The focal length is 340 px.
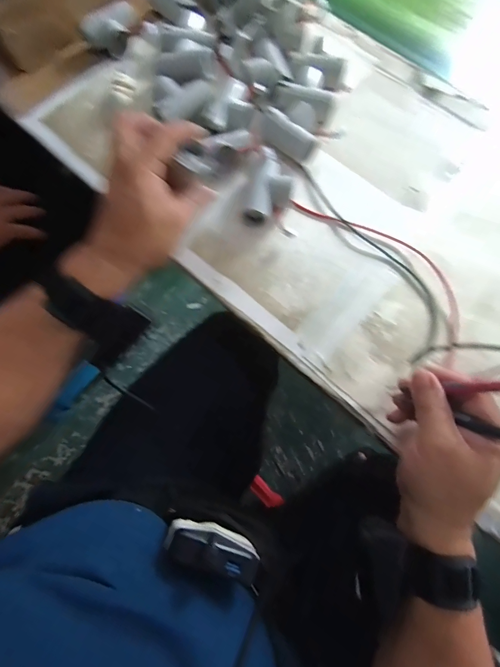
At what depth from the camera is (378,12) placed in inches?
23.13

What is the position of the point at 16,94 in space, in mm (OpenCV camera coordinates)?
(-325, -332, 477)

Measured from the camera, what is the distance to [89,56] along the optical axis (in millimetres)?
492

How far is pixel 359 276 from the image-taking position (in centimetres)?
39.6

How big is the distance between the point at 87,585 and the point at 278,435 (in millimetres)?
843

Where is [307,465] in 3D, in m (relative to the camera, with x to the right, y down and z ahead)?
(0.170, 0.391, 1.018)

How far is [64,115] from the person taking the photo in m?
0.493

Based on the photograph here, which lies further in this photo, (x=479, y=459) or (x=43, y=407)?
(x=43, y=407)

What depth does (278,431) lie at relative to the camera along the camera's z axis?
1.049 metres

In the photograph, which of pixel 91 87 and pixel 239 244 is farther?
pixel 91 87

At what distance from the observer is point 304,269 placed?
40.1cm

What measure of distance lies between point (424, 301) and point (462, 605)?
0.273 m

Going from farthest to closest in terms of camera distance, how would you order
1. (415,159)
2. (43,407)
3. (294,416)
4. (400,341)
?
(294,416) > (415,159) > (400,341) > (43,407)

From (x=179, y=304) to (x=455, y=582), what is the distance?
1.046m

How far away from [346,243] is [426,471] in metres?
0.259

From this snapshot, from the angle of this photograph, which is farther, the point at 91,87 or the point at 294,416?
the point at 294,416

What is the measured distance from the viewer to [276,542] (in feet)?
1.200

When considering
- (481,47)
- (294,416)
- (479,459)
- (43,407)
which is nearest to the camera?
(479,459)

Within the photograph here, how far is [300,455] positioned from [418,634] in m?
0.782

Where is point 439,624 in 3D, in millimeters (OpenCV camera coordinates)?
(139, 213, 252)

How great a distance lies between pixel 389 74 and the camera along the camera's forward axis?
0.478 m

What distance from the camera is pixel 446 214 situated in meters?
0.430

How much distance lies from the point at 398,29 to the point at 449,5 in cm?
7.7
